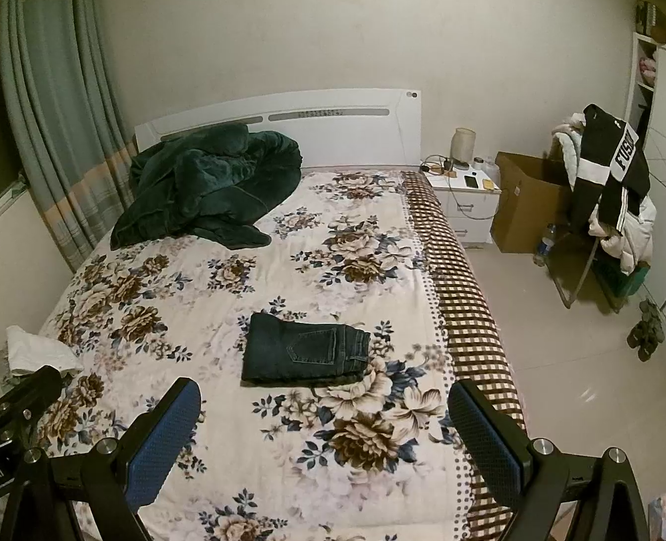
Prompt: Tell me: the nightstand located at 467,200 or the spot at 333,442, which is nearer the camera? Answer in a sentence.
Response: It looks like the spot at 333,442 is nearer.

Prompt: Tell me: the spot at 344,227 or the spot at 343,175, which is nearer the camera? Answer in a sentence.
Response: It looks like the spot at 344,227 is nearer.

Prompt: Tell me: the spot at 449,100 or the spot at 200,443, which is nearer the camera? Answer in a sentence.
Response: It looks like the spot at 200,443 is nearer.

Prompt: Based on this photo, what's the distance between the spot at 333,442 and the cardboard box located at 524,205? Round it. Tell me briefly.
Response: Approximately 6 ft.

